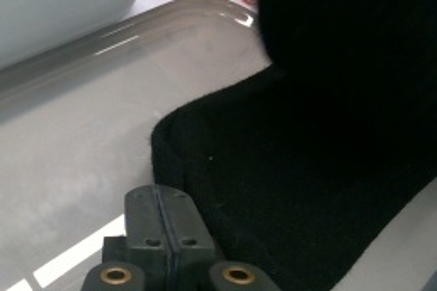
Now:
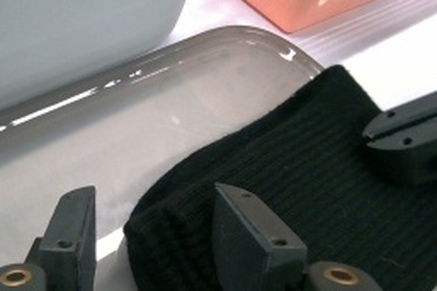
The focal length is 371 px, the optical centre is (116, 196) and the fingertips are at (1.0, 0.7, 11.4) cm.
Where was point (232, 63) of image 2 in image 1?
[195, 35]
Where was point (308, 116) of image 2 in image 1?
[271, 87]
